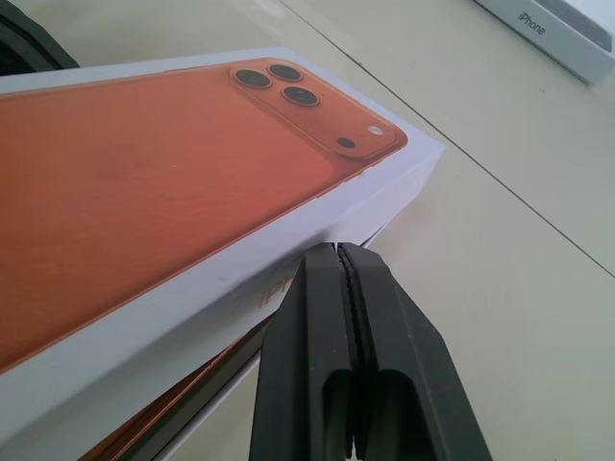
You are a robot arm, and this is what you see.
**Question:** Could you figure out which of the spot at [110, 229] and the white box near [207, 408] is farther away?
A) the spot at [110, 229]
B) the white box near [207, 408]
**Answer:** B) the white box near [207, 408]

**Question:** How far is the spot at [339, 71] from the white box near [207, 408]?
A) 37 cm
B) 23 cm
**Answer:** B) 23 cm

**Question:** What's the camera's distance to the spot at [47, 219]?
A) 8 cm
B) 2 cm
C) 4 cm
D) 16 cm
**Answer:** A) 8 cm

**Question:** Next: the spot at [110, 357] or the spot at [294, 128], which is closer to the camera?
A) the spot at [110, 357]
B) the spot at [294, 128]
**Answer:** A) the spot at [110, 357]

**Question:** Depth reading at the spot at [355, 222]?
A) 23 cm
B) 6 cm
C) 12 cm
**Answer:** C) 12 cm

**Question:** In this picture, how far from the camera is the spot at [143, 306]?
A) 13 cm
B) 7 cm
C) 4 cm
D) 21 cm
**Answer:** B) 7 cm

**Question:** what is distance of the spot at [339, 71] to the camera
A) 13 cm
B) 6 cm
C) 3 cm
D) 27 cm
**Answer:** D) 27 cm

